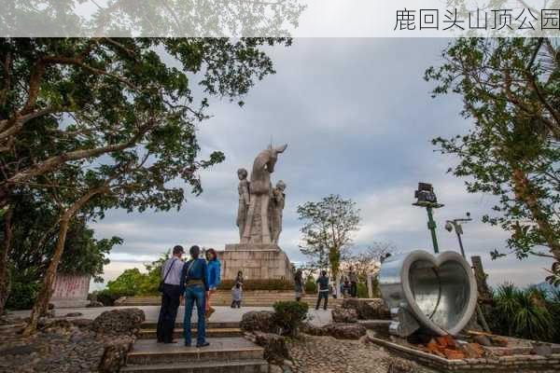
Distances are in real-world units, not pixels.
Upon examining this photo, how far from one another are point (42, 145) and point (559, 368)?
12.4 metres

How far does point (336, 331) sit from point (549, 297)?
807 cm

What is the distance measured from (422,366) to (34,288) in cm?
1381

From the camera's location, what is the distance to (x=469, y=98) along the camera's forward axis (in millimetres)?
7066

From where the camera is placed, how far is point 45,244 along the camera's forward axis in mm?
12000

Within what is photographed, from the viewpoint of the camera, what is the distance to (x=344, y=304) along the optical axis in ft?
31.7

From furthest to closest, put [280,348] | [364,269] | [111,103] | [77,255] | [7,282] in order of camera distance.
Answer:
1. [364,269]
2. [77,255]
3. [7,282]
4. [111,103]
5. [280,348]

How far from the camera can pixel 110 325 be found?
623cm

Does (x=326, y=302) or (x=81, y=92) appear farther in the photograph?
(x=326, y=302)

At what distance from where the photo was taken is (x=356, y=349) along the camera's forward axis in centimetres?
667

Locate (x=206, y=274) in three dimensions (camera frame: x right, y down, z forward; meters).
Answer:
(-1.23, 1.48, 5.30)

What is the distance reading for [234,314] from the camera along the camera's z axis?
8570mm

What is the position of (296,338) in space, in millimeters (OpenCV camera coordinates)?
(356, 3308, 6883)

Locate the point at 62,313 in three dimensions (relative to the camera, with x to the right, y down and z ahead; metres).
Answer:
(-6.69, 3.91, 9.70)

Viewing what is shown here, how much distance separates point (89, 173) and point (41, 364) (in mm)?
6271

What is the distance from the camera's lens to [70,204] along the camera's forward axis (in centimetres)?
1029

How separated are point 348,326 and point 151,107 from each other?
21.5 ft

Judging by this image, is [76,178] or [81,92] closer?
[81,92]

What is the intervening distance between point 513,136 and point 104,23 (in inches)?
332

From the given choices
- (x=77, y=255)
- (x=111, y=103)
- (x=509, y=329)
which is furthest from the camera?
(x=77, y=255)

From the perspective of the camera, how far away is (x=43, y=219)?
10.1 m

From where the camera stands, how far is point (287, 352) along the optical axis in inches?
222

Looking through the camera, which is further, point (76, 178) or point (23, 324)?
point (76, 178)
